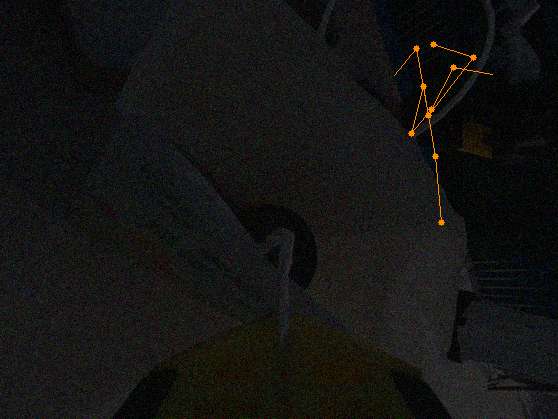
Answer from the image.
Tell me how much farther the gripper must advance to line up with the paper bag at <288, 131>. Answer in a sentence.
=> Moving straight along its axis, the tool tip reaches the level of the paper bag at <288, 131> after 19.3 centimetres.
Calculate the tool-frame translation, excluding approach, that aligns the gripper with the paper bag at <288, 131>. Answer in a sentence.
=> Depth aside, aligning with the paper bag at <288, 131> needs a move of 0.2 centimetres right and 0.7 centimetres up.
